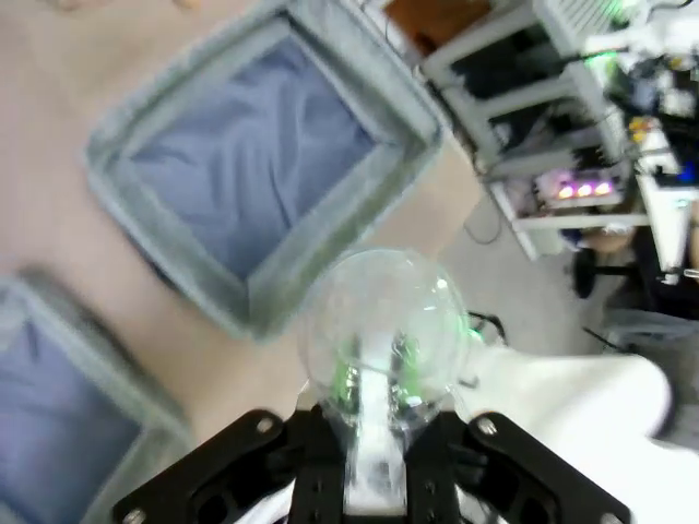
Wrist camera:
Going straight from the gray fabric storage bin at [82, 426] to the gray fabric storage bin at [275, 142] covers 0.34 meters.
